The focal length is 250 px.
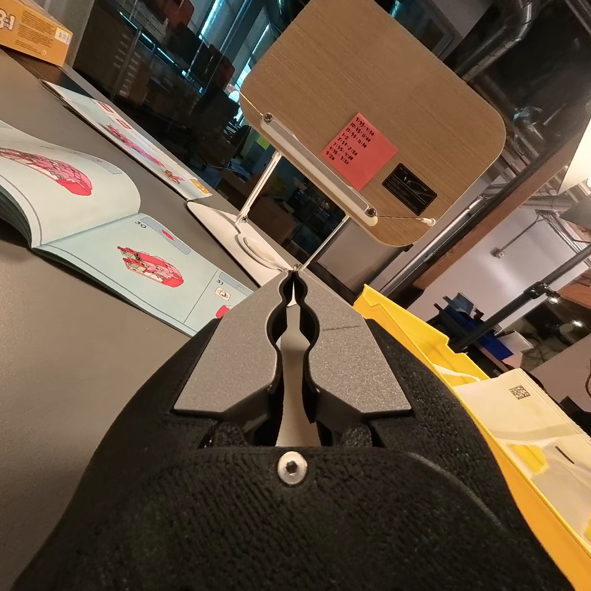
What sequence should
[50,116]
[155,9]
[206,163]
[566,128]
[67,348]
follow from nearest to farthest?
[67,348]
[50,116]
[566,128]
[155,9]
[206,163]

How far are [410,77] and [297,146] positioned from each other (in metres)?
0.187

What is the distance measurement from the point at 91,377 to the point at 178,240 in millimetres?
184

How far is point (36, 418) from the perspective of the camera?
104mm

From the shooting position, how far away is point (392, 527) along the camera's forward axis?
0.043m

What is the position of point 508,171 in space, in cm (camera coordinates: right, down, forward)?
(290.3, -169.6, 341.2)

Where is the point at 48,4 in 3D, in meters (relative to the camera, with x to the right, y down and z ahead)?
(-2.080, -2.452, 2.077)

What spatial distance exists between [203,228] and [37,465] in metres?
0.310

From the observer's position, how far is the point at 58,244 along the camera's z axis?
168mm

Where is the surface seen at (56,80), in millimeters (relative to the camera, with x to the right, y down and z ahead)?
(-368, -331, 380)

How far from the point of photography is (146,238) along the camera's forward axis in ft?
0.783

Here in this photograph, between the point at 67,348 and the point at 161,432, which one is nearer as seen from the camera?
the point at 161,432

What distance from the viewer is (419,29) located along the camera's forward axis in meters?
2.794

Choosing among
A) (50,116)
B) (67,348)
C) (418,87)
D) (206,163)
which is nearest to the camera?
(67,348)

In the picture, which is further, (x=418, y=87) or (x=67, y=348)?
(x=418, y=87)

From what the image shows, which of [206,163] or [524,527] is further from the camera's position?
[206,163]

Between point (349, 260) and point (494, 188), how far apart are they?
2.234 meters

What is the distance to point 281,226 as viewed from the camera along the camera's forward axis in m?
2.815

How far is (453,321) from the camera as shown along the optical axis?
6.964 feet

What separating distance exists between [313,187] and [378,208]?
4120 mm

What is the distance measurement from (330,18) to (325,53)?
4.7cm

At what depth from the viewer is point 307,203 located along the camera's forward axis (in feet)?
13.477

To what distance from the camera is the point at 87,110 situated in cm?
36.7
